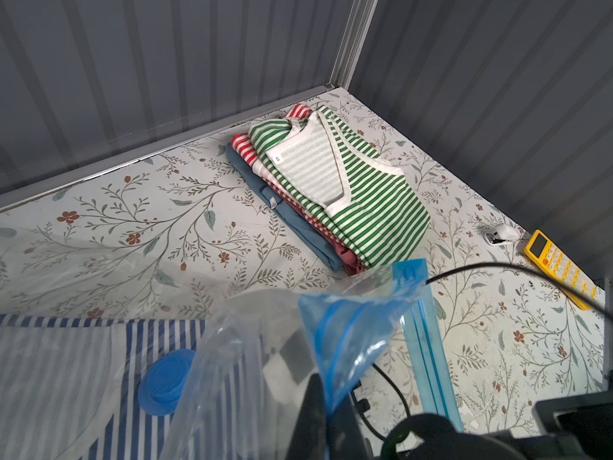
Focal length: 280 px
Give me the range from the camera to the spot at pixel (514, 46). Answer in inches. Return JSON. -> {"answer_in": 18.8}
Depth comparison between the spot at pixel (148, 333) and the spot at pixel (170, 69): which is farther? Return JSON. -> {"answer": "spot at pixel (170, 69)"}
Quick one: depth of the spot at pixel (401, 54), in inches? Return JSON. -> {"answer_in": 24.2}
What's the distance to the spot at pixel (532, 356) from the camera position, in inches? Return JSON. -> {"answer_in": 15.6}
Please report the distance between the lens and the spot at pixel (392, 29). Answer in inches. Return JSON. -> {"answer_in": 23.8}
Not the pixel distance, the real one: how far is the spot at pixel (170, 69) from the spot at pixel (532, 356), in inches? Return JSON. -> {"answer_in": 25.7}
